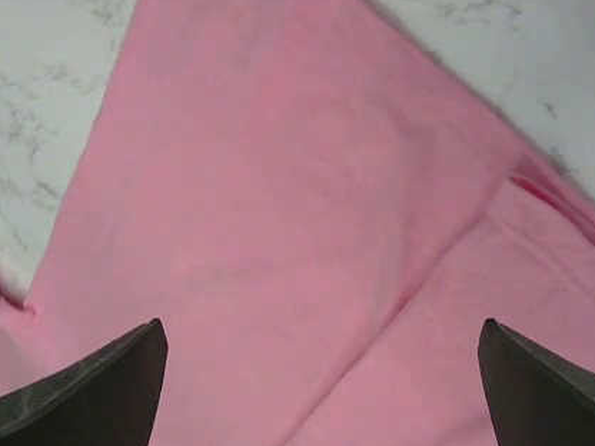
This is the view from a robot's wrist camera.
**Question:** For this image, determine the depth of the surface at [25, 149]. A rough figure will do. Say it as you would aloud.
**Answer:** four hundred seventy millimetres

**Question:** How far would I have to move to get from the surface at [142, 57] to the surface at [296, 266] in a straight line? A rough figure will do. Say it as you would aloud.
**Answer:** one hundred sixty-five millimetres

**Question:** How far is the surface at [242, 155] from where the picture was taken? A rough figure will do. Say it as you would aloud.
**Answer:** three hundred twenty-five millimetres

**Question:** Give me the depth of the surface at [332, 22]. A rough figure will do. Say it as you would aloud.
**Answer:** two hundred seventy-two millimetres

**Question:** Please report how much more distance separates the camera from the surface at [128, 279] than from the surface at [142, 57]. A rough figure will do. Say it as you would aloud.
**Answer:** sixty millimetres

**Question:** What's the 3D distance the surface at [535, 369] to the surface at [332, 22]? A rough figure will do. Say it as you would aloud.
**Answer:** two hundred ten millimetres

